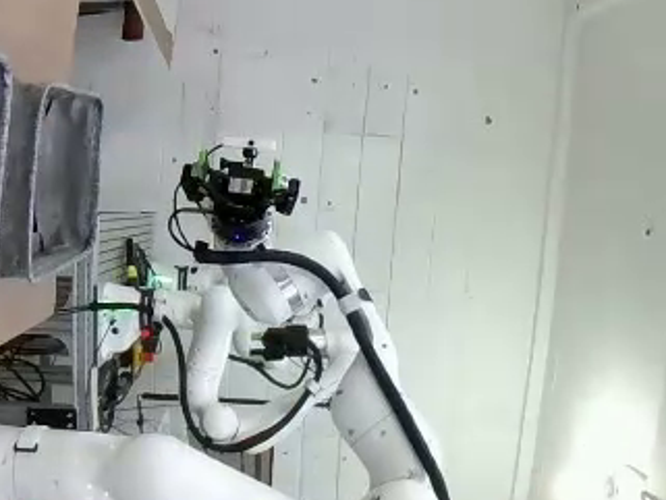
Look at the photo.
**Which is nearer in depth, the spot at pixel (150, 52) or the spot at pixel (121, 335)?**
the spot at pixel (121, 335)

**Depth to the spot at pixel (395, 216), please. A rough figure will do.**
3.9 m

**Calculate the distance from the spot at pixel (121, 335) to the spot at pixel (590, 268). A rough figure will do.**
2.3 m

